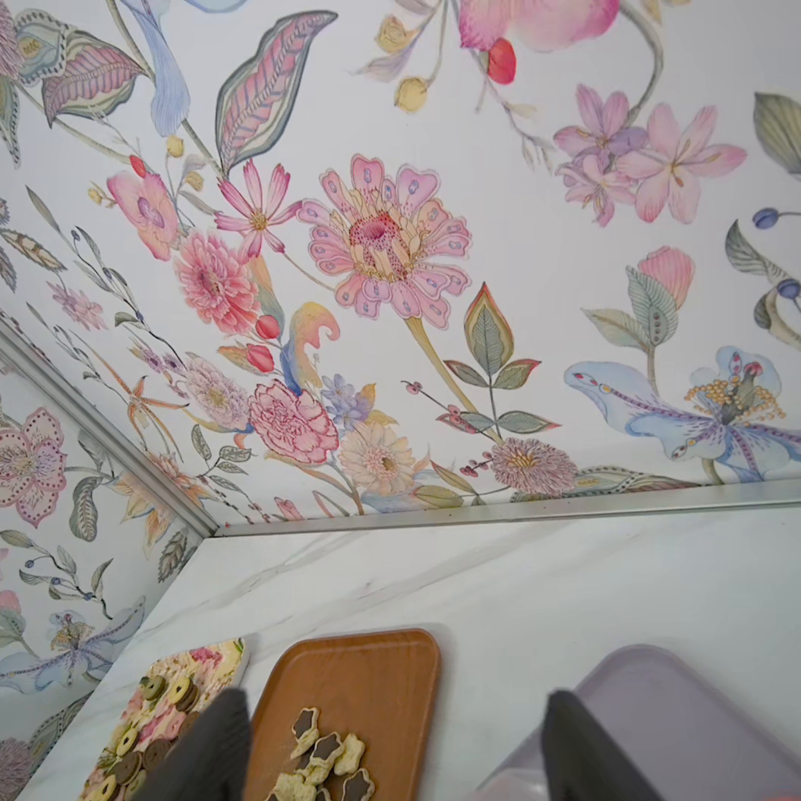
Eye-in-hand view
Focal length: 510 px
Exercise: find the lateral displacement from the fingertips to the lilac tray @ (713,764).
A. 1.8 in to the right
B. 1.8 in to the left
A.
